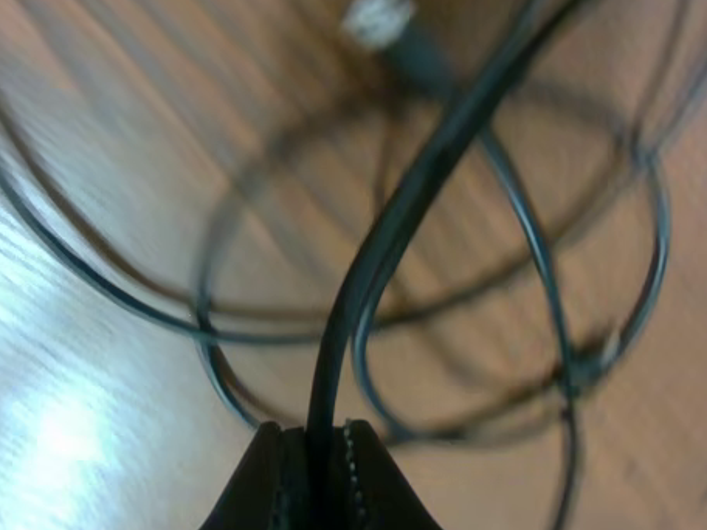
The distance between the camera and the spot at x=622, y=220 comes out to 210mm.
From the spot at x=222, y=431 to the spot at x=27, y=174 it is 115mm.
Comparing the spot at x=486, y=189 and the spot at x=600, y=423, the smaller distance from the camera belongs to the spot at x=486, y=189.
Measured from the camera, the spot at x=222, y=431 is 193mm away.
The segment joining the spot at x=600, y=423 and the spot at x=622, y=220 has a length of 101mm.
